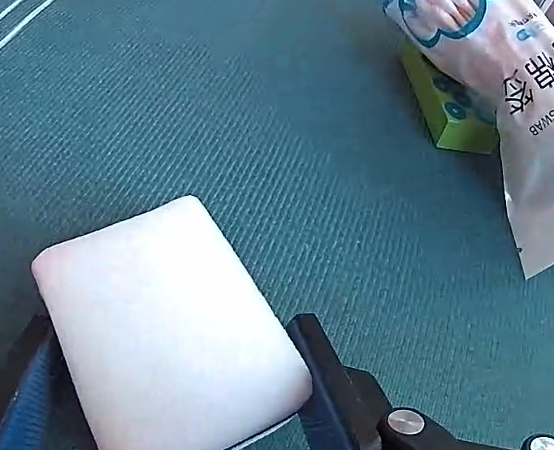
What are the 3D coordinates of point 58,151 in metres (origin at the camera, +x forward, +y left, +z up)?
(0.157, 0.074, 0.025)

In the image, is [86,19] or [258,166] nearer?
[258,166]

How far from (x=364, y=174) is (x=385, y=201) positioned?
0.043ft

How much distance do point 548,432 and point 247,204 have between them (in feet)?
0.416

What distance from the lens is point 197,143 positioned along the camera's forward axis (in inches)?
6.76

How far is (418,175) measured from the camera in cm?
18.6

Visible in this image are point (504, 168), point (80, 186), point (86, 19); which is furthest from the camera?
point (86, 19)

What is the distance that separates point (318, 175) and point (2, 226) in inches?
4.20

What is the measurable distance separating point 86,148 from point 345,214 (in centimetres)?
9.1

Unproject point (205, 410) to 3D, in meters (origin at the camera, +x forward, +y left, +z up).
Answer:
(0.095, 0.013, -0.037)

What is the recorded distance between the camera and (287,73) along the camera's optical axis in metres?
0.205

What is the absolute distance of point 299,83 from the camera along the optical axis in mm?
203

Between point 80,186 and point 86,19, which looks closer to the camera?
point 80,186

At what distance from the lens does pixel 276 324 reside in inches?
4.28

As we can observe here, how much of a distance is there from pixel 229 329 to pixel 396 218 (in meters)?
0.087

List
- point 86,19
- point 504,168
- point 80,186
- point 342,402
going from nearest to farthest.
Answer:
point 342,402 → point 80,186 → point 504,168 → point 86,19

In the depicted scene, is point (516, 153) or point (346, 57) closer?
point (516, 153)

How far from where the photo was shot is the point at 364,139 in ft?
0.626

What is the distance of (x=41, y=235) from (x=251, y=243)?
0.064 metres

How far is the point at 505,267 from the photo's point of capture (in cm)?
17.0

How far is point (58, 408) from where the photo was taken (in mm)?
111

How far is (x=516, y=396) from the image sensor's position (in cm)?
14.1

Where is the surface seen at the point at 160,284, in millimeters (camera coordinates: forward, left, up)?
(110, 26, -14)
